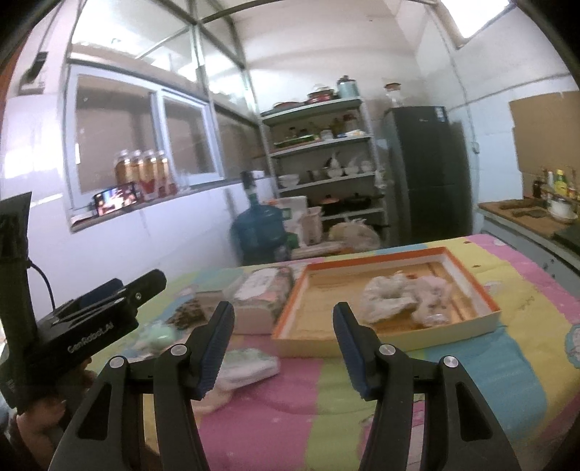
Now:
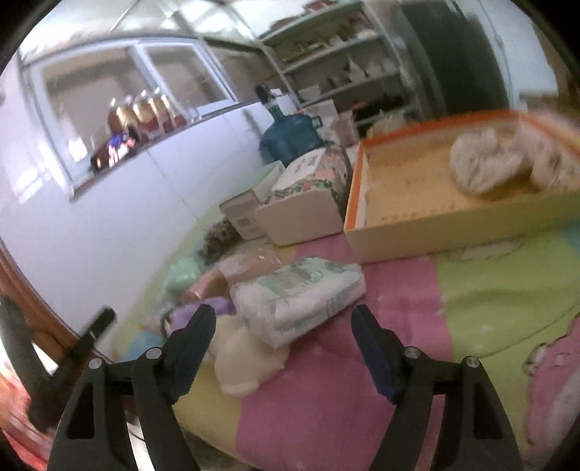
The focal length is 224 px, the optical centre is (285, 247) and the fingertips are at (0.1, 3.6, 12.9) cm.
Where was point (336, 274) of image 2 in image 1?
[263, 360]
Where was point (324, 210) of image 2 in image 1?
[264, 320]
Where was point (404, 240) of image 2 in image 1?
[305, 348]
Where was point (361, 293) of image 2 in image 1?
[276, 372]
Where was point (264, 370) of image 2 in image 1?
[217, 401]
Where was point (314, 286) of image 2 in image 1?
[249, 364]
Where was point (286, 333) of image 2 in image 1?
[232, 384]
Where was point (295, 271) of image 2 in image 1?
[241, 354]
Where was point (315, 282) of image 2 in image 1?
[251, 362]
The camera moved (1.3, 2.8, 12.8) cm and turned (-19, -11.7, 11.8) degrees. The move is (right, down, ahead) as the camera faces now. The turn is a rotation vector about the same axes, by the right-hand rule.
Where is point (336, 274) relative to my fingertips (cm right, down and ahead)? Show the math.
In image 1: (263, 360)
Lens distortion: too large to triangulate
Depth ≈ 13.7 cm
Right of the camera = (x − centre x) × depth / focal length = (336 − 285) × 13.7 / 224 = 3.1 cm
Down from the camera = (y − centre y) × depth / focal length = (274 − 247) × 13.7 / 224 = 1.7 cm
Offset = (right, down, depth) − fingertips = (3.1, 1.7, 13.7) − (0.1, 3.6, 12.9) = (3.0, -1.9, 0.8) cm
Between the fingers? maybe
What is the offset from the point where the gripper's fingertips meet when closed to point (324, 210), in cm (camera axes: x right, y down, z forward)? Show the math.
In image 1: (264, 320)
Lens distortion: too large to triangulate
Depth ≈ 19.8 cm
Right of the camera = (x − centre x) × depth / focal length = (324 − 285) × 19.8 / 224 = 3.4 cm
Down from the camera = (y − centre y) × depth / focal length = (210 − 247) × 19.8 / 224 = -3.3 cm
Offset = (right, down, depth) − fingertips = (3.4, -3.3, 19.8) − (0.1, 3.6, 12.9) = (3.3, -6.9, 6.9) cm
Between the fingers? no
